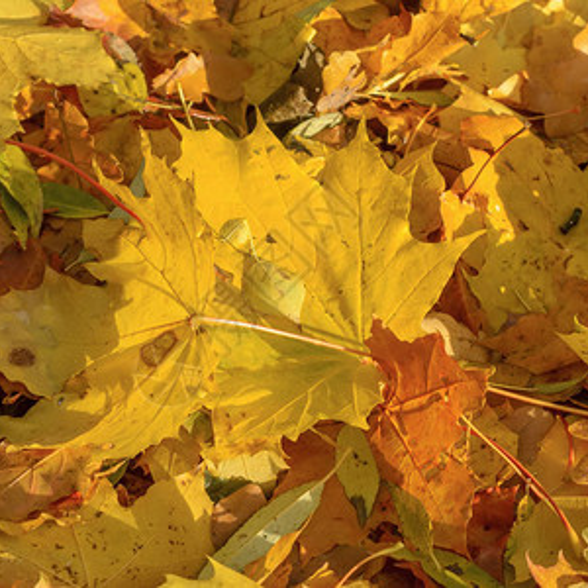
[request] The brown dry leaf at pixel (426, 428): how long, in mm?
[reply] 85 millimetres.
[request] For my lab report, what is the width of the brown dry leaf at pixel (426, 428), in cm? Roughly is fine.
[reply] 4 centimetres.
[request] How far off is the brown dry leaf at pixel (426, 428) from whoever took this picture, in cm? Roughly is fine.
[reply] 48 centimetres.
